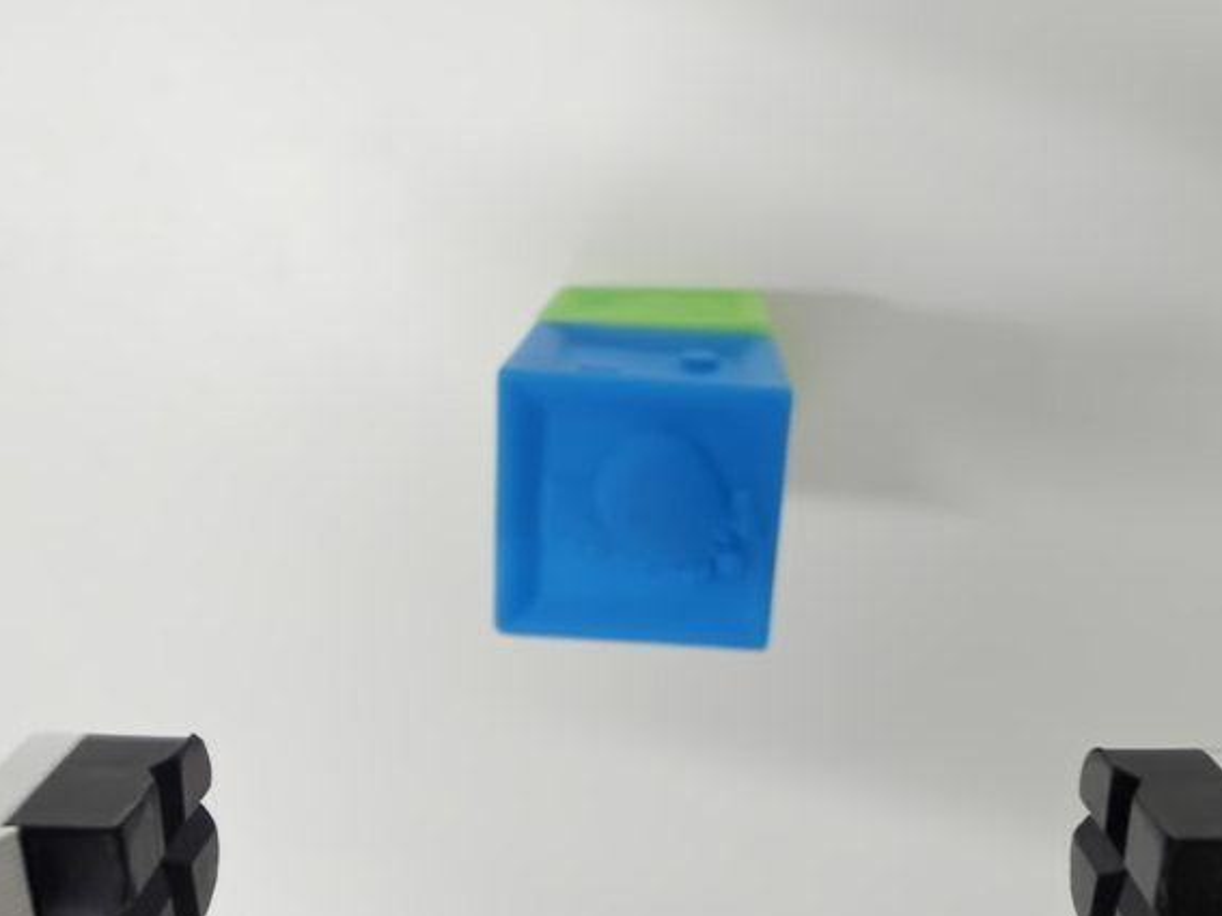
* **the blue cube @ (643, 436) width across:** 53 millimeters
